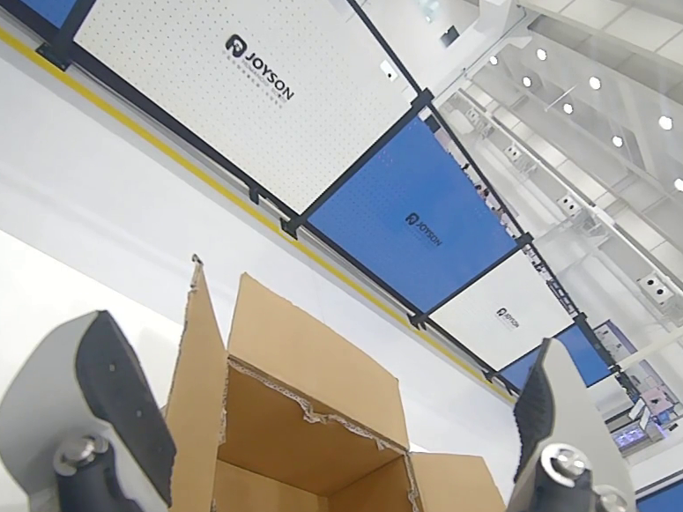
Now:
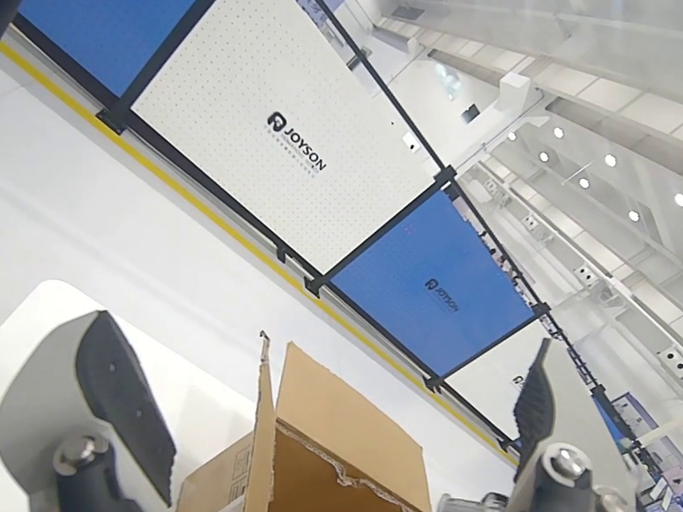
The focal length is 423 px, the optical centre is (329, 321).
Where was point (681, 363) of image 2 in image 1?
[661, 289]
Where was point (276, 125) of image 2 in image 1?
[235, 50]
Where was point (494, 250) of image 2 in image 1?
[478, 184]
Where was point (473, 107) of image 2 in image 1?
[452, 30]
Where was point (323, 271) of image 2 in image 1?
[299, 211]
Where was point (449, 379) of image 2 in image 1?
[433, 315]
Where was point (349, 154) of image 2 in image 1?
[318, 81]
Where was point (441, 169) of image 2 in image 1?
[418, 94]
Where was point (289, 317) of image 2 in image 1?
[266, 261]
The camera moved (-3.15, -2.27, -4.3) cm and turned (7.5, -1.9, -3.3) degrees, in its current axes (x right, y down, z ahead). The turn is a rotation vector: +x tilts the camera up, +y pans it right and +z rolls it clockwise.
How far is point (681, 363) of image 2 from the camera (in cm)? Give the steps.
Same point in image 1: (661, 289)
Lens distortion: too large to triangulate
Estimated depth ≈ 544.5 cm
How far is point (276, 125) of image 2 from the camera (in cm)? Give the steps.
Same point in image 1: (235, 50)
Lens distortion: too large to triangulate
Estimated depth ≈ 223.7 cm
